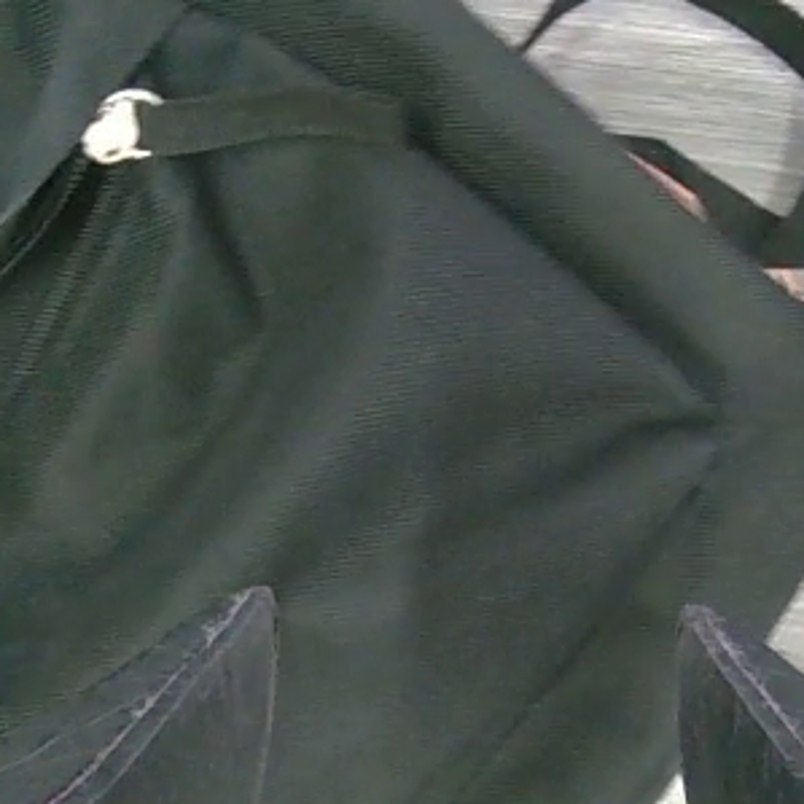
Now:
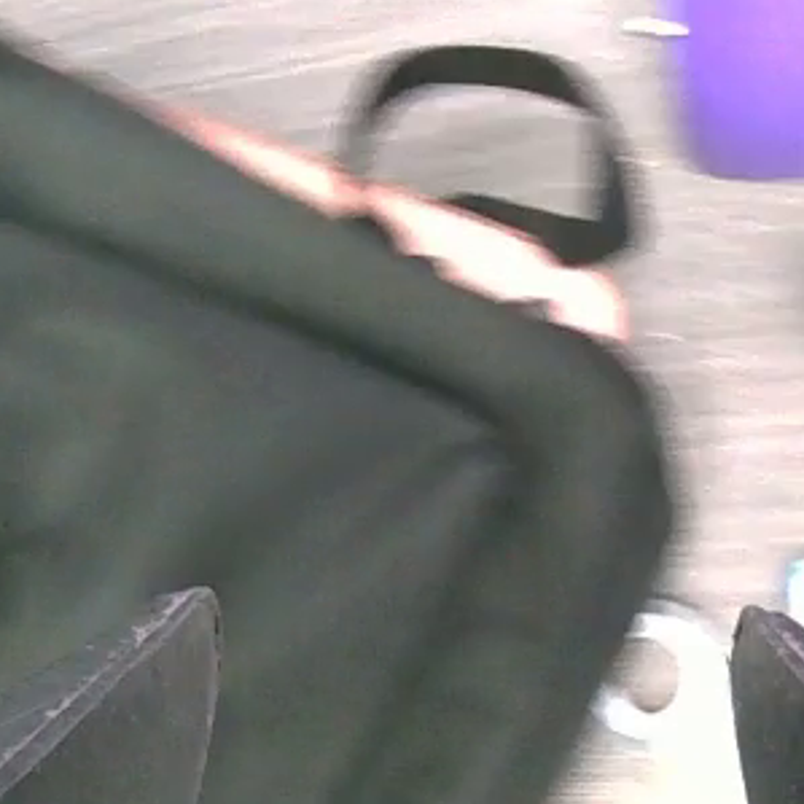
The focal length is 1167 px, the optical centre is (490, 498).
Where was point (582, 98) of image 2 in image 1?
out of view
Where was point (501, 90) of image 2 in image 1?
[729, 31]
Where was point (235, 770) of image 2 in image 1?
[340, 775]
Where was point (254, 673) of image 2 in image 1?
[399, 673]
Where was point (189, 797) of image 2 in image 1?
on the gripper
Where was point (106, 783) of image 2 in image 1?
on the gripper
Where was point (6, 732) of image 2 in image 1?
on the gripper
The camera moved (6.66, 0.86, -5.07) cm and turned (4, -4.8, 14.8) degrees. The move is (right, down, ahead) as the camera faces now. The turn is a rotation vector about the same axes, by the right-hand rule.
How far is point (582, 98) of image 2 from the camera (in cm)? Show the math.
Same point in image 1: out of view, so can't triangulate
Estimated depth ≈ 40.9 cm
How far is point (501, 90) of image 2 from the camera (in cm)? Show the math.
Same point in image 1: (729, 31)
Lens distortion: small
Without the rotation = (729, 31) rotated by (-4, 4.8, -14.8) degrees = (707, 59)
Parallax in x = 707 − 501 = 206 px
Pixels from centre = 707 − 490 = 217 px
Depth = (focal length × move right − pixels from centre × move ahead) / parallax = (1167 × 6.66 − 217 × (-5.07)) / 206 = (7772.22 − (-1100.19)) / 206 = 8872.41 / 206 = 43.1 cm
